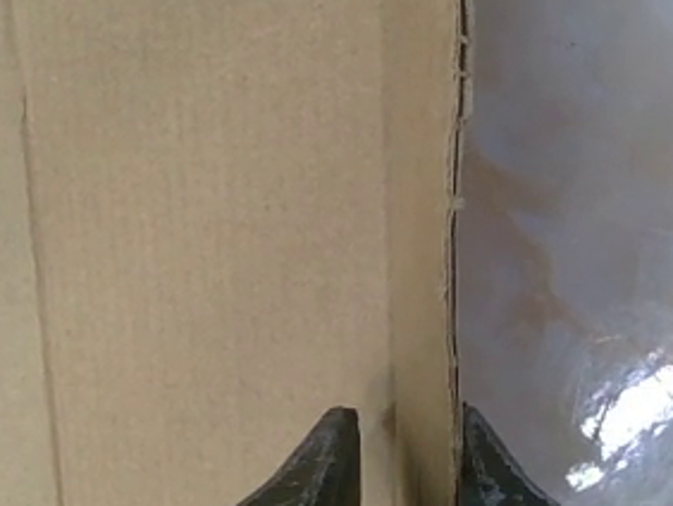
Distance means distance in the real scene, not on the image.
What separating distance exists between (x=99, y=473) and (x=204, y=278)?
0.049m

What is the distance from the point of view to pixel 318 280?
0.186 m

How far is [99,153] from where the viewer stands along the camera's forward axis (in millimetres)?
192

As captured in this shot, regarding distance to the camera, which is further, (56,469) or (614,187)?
(56,469)

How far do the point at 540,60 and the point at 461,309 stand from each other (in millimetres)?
52

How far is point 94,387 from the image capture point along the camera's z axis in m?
0.199

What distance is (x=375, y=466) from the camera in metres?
0.187

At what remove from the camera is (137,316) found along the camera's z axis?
0.194 metres

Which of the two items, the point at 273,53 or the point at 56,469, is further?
the point at 56,469

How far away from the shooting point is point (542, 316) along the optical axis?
0.187 m

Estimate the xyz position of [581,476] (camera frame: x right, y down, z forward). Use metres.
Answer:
(0.051, 0.046, 0.189)

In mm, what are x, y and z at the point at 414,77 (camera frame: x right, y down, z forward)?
(14, -32, 171)

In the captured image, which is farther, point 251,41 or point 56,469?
point 56,469

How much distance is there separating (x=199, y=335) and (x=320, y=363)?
0.026 meters

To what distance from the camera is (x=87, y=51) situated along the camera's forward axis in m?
0.190

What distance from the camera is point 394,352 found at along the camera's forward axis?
183mm

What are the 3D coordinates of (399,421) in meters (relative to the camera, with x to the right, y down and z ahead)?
(0.012, 0.032, 0.178)

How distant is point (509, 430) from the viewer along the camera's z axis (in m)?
0.191

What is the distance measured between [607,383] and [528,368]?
0.64 inches
